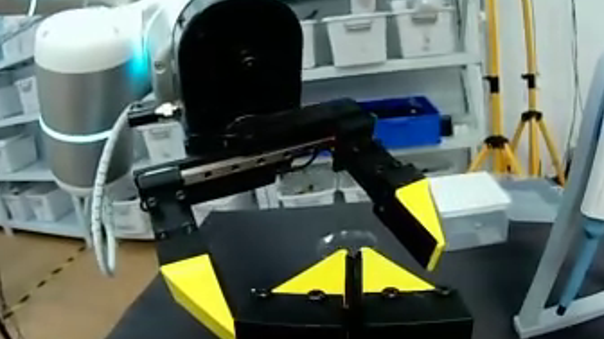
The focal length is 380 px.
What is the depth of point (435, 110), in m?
1.899
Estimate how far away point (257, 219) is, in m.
0.672
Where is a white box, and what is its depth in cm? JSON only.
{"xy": [358, 42], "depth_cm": 170.2}
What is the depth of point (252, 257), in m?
0.542
